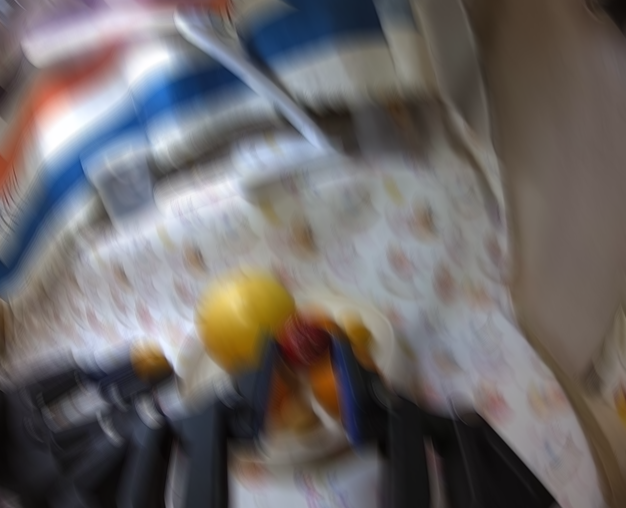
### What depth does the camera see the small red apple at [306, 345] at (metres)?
0.113

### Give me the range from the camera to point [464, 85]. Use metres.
0.236

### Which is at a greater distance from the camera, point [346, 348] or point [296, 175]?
point [296, 175]

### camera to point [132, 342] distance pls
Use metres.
0.297

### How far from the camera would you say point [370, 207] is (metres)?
0.275

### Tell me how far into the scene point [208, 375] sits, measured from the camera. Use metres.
0.222

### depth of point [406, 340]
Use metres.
0.256

